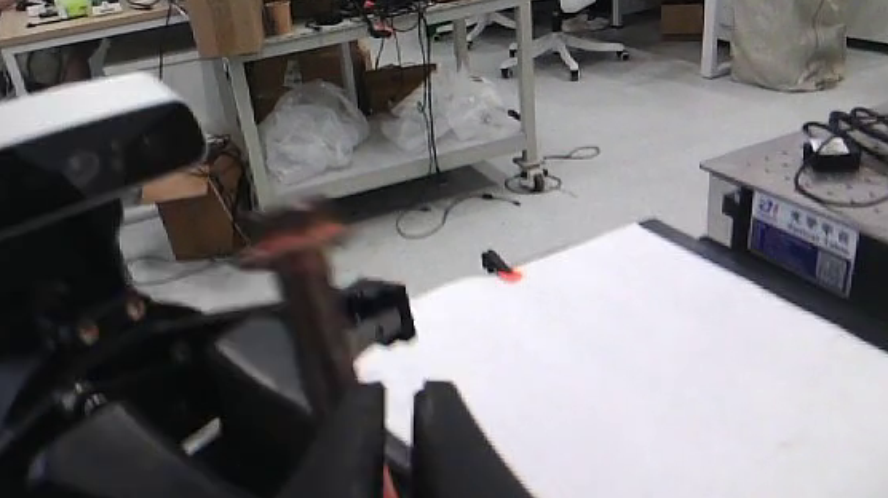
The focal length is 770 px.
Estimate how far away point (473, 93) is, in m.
3.092
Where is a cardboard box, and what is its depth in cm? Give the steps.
Position in the image: (224, 7)
Opposite edges: (190, 22), (263, 10)
Size in pixels = sqrt((263 - 190)^2 + (22 - 10)^2) = 74 px
Real size: about 21.5 cm
Distance from the camera = focal length * real size / size in pixels = 770 * 21.5 / 74 = 223.7 cm
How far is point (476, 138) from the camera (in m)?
2.991
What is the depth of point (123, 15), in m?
2.763
